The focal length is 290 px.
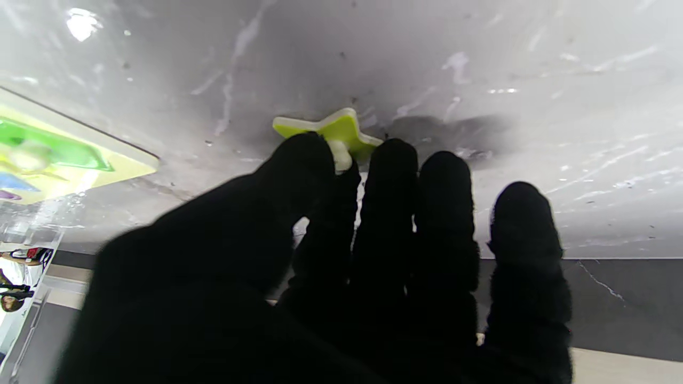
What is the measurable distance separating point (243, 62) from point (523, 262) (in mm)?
109

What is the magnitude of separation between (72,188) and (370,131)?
20.8 centimetres

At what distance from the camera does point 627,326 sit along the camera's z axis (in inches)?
10.14

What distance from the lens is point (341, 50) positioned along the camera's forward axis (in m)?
0.07

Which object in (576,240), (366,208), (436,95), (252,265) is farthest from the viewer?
(576,240)

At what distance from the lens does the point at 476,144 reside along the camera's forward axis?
108 millimetres

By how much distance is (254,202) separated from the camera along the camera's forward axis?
69 mm

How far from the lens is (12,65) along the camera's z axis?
8.7 centimetres

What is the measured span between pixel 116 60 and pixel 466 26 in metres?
0.09

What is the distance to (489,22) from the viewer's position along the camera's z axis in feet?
0.20

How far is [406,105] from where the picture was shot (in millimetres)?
90

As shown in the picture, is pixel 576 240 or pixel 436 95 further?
pixel 576 240

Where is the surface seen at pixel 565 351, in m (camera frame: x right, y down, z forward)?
(0.073, 0.054, 0.095)

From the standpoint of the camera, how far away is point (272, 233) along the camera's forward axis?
6.8cm

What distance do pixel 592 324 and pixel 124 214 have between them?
0.46m

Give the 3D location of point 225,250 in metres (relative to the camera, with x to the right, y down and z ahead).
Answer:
(-0.024, 0.013, 0.060)

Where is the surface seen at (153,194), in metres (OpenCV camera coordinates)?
(-0.137, 0.004, 0.208)

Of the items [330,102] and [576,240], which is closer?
[330,102]

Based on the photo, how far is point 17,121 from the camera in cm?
11.0

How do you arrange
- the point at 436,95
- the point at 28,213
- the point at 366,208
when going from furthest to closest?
the point at 28,213 → the point at 366,208 → the point at 436,95

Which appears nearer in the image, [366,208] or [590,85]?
[590,85]

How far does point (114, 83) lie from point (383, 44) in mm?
86

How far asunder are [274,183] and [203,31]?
0.04 m
